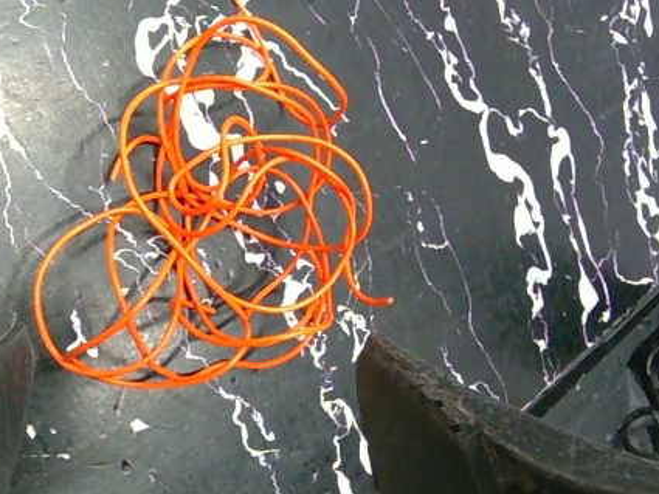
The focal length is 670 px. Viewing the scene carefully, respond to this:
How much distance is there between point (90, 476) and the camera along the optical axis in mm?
193

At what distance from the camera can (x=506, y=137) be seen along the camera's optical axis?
13.14 inches

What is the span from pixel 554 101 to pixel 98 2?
0.786 feet

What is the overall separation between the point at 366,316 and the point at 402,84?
0.323ft

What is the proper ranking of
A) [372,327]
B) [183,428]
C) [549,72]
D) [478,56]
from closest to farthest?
[183,428] → [372,327] → [478,56] → [549,72]

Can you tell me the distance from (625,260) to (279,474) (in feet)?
0.799

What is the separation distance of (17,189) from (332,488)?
0.158 meters

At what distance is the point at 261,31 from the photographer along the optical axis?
24.5 centimetres

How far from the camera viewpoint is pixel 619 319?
0.388 meters

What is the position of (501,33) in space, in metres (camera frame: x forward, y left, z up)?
(0.337, -0.078, 0.100)

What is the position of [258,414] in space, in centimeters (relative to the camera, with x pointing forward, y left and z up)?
(23.5, 2.5, -5.9)

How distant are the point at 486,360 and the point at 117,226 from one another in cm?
18.4

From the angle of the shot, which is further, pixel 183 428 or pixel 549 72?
pixel 549 72

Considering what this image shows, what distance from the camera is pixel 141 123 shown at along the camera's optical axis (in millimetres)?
212

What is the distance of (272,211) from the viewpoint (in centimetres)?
23.8

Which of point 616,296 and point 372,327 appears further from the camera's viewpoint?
point 616,296

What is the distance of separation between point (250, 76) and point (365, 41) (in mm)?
60

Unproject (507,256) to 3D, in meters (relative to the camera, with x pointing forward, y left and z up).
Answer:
(0.330, -0.080, -0.005)

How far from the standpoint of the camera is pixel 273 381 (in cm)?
24.0

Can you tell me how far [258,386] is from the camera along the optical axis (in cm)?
23.5

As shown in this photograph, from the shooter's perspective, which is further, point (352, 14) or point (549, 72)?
point (549, 72)

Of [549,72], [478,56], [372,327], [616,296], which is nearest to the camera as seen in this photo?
[372,327]

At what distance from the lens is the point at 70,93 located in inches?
7.73
